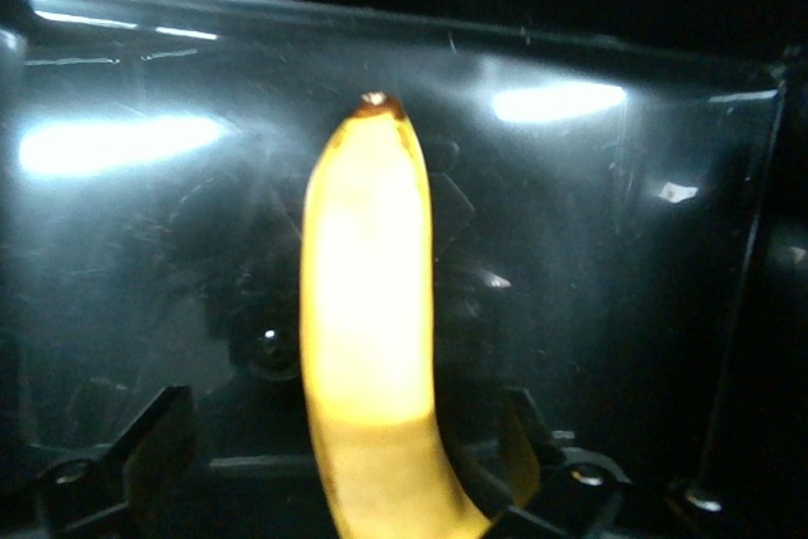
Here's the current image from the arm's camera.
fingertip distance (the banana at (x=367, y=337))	46 millimeters
